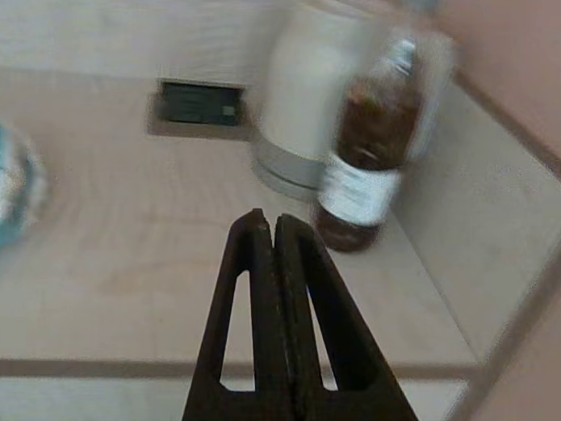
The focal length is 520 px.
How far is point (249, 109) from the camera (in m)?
0.69
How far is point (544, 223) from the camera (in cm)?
33.7
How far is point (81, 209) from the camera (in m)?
0.49
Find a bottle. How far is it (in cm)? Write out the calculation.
Location: (382, 96)
Edges: (340, 251), (406, 21)
Size in pixels = √((406 − 340)² + (251 − 21)²) = 239 px
Physical size ≈ 19.4 cm
Depth = focal length × physical size ÷ size in pixels = 520 × 19.4 ÷ 239 = 42.2 cm
